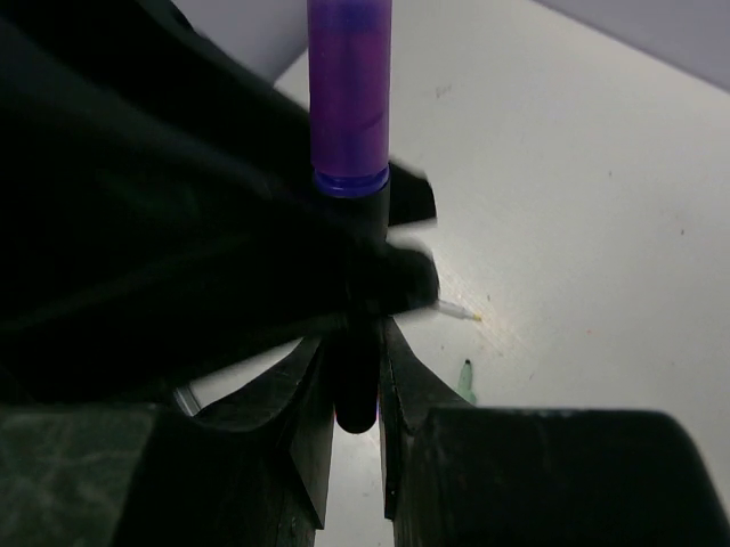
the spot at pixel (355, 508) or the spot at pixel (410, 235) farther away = the spot at pixel (410, 235)
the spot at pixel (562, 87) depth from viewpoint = 55.1 centimetres
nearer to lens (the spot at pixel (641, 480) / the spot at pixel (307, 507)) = the spot at pixel (641, 480)
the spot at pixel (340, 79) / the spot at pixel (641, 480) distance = 7.1 centimetres
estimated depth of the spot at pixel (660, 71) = 51.6 centimetres
